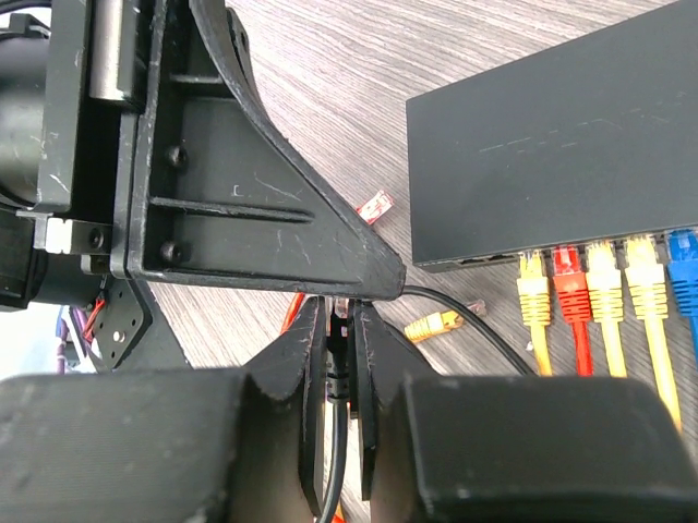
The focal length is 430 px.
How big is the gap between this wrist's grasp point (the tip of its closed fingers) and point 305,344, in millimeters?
49

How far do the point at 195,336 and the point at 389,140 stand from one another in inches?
8.55

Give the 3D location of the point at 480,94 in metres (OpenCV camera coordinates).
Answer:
(0.067, -0.087, 0.221)

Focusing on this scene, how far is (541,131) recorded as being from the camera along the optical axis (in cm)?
20.0

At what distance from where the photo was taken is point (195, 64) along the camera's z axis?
13.4 centimetres

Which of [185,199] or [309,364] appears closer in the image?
[309,364]

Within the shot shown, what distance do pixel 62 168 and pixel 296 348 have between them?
80 millimetres

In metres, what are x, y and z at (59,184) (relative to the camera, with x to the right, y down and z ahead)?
(-0.078, -0.021, 0.114)

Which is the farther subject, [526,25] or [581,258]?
[526,25]

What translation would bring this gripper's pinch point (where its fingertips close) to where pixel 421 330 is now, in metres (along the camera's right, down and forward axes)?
(0.040, 0.019, 0.076)

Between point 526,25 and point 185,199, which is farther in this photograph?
point 526,25

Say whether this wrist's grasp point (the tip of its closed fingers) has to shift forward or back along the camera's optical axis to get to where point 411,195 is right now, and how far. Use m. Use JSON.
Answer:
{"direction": "forward", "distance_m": 0.082}

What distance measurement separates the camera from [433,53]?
273 millimetres

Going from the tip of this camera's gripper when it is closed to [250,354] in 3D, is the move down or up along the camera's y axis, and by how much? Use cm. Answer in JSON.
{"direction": "down", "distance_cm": 5.0}

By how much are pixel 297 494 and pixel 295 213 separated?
0.273 feet

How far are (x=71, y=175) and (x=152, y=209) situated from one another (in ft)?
0.070

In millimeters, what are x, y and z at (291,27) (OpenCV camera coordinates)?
(-50, -197, 358)

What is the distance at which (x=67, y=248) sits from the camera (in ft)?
0.356

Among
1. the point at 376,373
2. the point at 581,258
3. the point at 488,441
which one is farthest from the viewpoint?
the point at 581,258

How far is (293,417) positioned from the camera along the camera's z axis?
6.3 cm

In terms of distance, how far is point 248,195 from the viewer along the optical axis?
0.135 metres

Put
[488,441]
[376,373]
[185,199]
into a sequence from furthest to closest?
[185,199] → [376,373] → [488,441]

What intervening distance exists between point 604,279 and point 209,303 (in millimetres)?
277

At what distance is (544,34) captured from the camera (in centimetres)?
23.4

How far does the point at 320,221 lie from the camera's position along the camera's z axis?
0.445 ft

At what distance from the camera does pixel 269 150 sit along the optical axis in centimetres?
13.5
